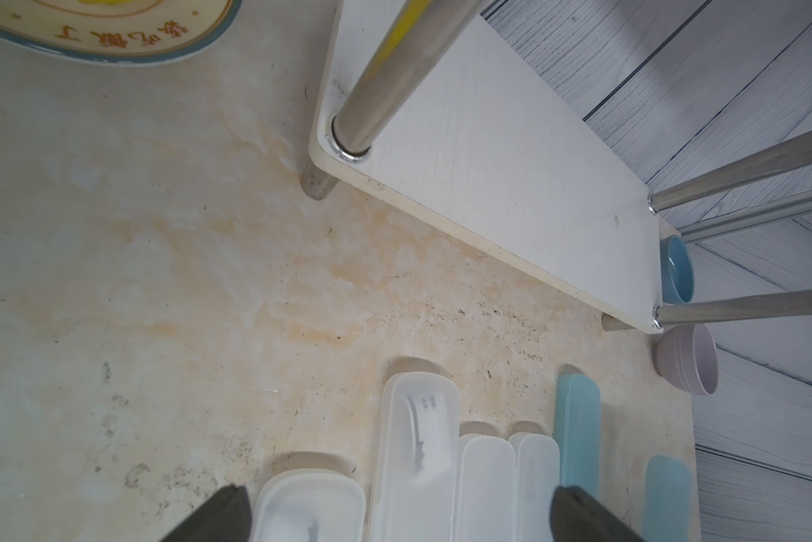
If the plate at x=104, y=31 were shoved to the left across the picture, would it head toward the edge or the middle?
The edge.

Which side of the plate at x=104, y=31 would you tap to send it toward the middle of the picture, left or right?
Left.

